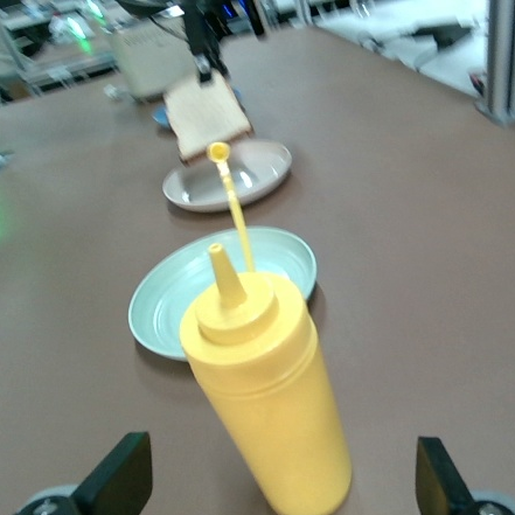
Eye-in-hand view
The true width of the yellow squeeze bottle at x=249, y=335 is 2.2 inches.
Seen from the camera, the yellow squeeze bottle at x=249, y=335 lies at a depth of 7.5 inches.
